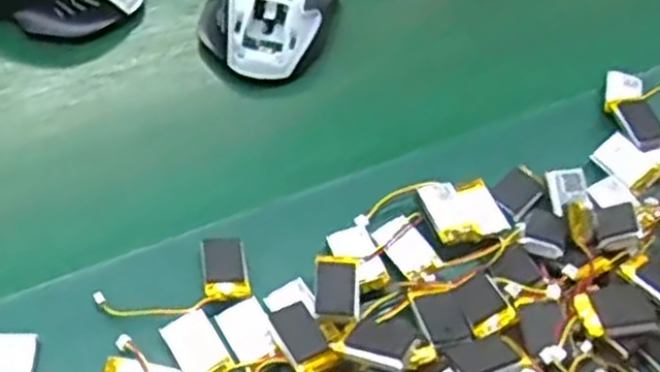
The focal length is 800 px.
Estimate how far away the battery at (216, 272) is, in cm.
35.5
